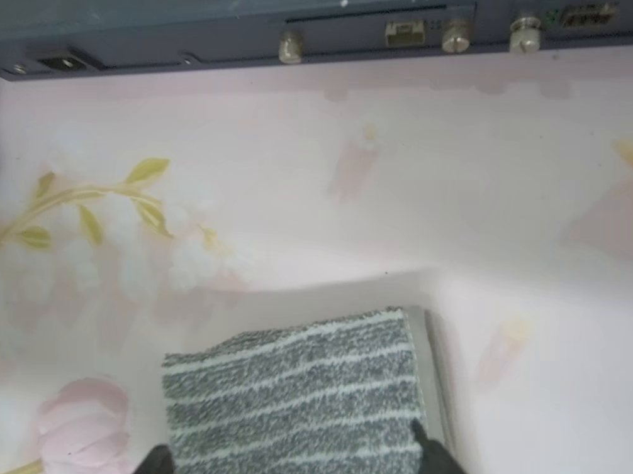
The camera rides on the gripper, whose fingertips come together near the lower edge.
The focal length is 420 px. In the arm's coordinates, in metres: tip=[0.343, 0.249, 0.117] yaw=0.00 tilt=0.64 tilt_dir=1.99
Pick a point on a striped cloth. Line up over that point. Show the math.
Striped cloth: at (296, 406)
Going straight down, the gripper lands at: (357, 379)
Gap right in the image ≈ -0.028 m
Gap up in the image ≈ -0.013 m
Image right, in the arm's axes = (cos(yaw), sin(yaw)) = (cos(0.00), sin(0.00)) = (1.000, 0.000)
Image up, in the arm's axes = (-sin(yaw), cos(yaw)) = (0.000, 1.000)
Move = gap right · image right + gap up · image up = -0.028 · (1.000, 0.000) + (-0.013) · (0.000, 1.000) = (-0.028, -0.013) m
Goal = tip + move = (0.343, 0.249) + (-0.028, -0.013) = (0.315, 0.236) m
Distance to move = √((-0.028)² + (-0.013)²) = 0.031 m
Lined up to begin with (within 0.02 m)? 0.031 ≥ 0.02, so no
